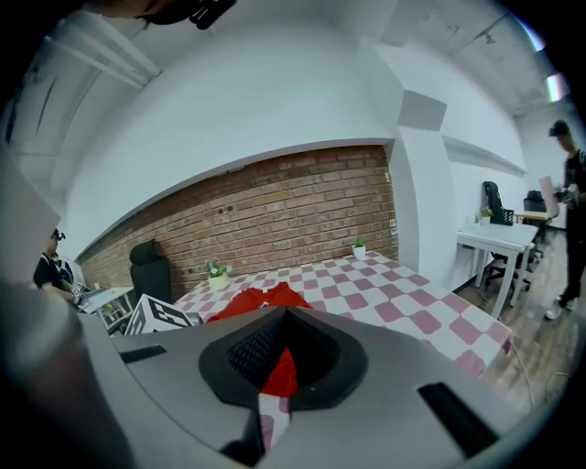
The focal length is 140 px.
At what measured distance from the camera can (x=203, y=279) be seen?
905mm

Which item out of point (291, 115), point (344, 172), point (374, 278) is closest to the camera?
point (374, 278)

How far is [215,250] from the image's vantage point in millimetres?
866

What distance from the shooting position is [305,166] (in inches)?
30.10

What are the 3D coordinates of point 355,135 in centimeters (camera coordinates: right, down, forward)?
(35.3, -56.3, 59.8)

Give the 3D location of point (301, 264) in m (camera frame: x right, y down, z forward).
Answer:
(0.074, 0.156, 0.864)

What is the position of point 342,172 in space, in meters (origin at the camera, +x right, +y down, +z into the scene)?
(0.322, -0.408, 0.764)

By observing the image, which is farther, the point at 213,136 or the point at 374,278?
the point at 213,136

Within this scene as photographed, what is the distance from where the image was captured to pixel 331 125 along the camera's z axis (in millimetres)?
594

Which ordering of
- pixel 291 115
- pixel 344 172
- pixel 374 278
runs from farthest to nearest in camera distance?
pixel 344 172
pixel 291 115
pixel 374 278

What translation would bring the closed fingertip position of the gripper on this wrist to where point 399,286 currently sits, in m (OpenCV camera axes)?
(0.407, 0.117, 0.306)

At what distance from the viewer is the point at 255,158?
2.224ft

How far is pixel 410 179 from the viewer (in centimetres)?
58.9

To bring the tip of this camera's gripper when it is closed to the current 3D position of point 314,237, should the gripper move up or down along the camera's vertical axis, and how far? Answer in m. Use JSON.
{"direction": "up", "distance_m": 0.065}

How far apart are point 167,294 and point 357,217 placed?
1.416 meters

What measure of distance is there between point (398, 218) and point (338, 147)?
0.599 metres

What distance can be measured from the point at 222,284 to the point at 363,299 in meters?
0.702

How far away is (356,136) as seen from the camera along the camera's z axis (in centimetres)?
60.0

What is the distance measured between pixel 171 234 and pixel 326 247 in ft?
3.688

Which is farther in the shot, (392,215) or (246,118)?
(392,215)

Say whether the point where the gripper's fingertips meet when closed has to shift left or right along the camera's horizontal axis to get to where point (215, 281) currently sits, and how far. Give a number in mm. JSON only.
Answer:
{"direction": "left", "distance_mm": 406}

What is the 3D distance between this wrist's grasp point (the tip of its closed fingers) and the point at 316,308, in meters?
0.388

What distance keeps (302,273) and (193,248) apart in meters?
0.776

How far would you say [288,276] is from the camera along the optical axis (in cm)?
73.8

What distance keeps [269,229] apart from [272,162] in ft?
1.339

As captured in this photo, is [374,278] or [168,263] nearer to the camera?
[374,278]

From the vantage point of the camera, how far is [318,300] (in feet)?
1.552
